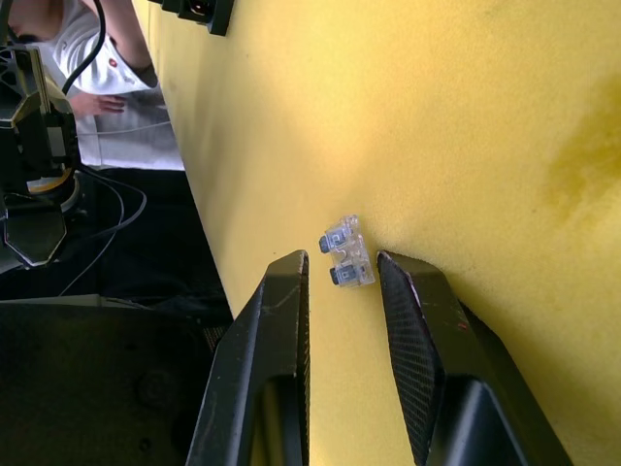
* **camera depth of the surface at (579, 252):** 6.2 cm
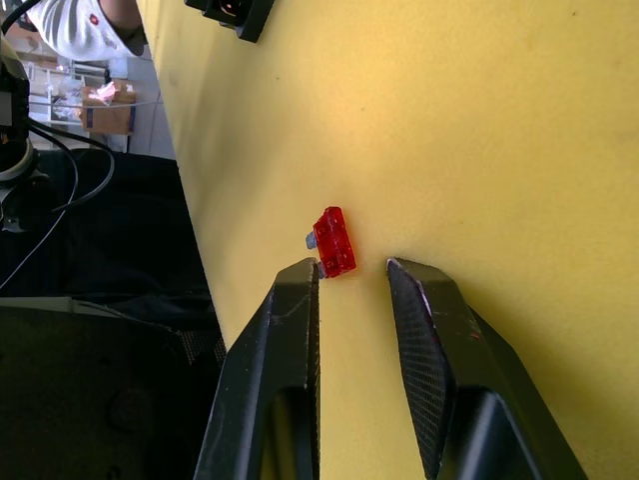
* **camera depth of the surface at (225, 334):** 23.3 cm
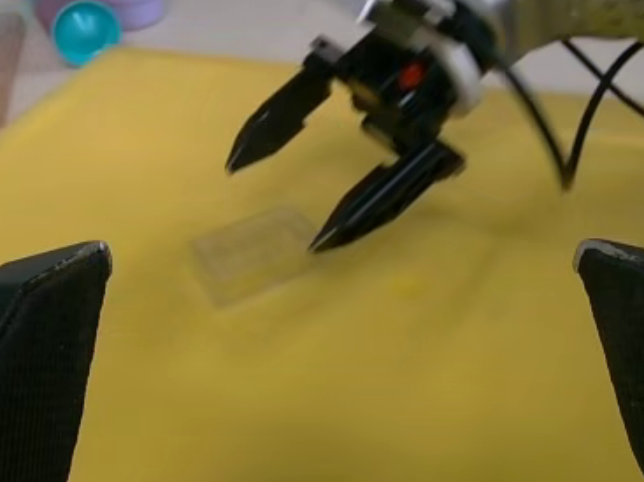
* **camera depth of the surface at (406, 258):** 38.3 cm
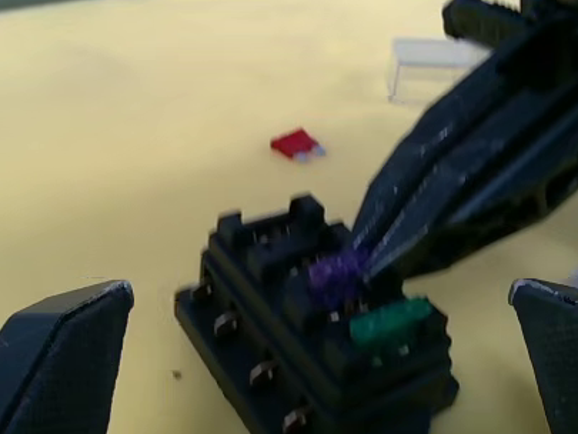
* **camera depth of the surface at (366, 256):** 12.9 cm
